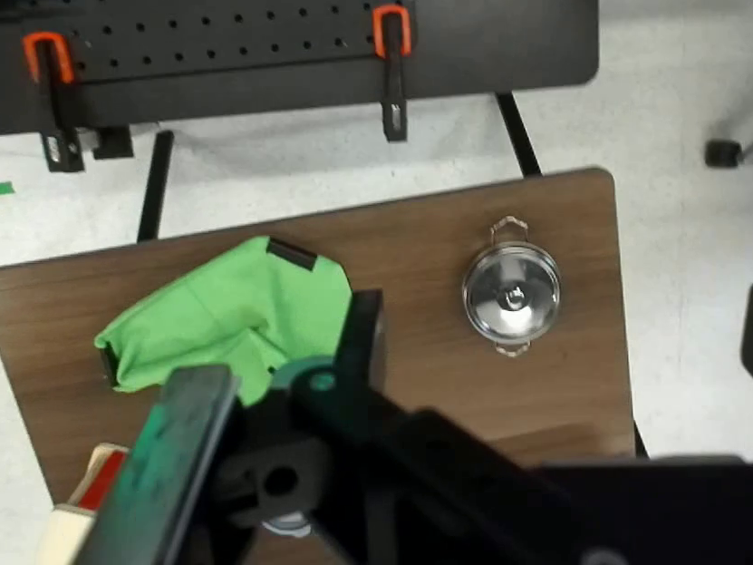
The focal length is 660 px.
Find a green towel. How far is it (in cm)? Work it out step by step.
Location: (251, 314)
Opposite edges: (125, 391), (343, 270)
Apparent size = sqrt((343 - 125)^2 + (391 - 270)^2) = 249 px
Actual size ≈ 25.3 cm
Depth = focal length * actual size / apparent size = 660 * 25.3 / 249 = 67.1 cm
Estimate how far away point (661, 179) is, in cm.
139.6
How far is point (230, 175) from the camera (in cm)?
134.8
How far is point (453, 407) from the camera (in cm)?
71.4
